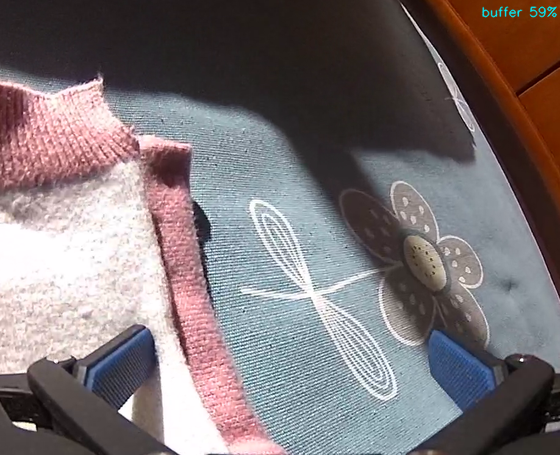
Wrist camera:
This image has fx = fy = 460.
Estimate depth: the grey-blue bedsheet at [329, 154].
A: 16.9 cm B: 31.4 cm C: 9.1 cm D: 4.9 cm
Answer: B
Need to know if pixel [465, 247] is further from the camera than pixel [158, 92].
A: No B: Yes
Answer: B
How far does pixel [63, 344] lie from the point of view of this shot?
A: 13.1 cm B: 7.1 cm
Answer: A
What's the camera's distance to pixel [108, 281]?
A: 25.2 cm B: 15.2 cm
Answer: B
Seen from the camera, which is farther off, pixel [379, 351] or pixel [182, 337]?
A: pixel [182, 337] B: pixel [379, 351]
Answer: B
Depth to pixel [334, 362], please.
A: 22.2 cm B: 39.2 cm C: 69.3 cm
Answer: A
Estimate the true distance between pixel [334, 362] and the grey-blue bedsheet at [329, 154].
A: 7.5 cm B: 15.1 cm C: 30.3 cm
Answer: B
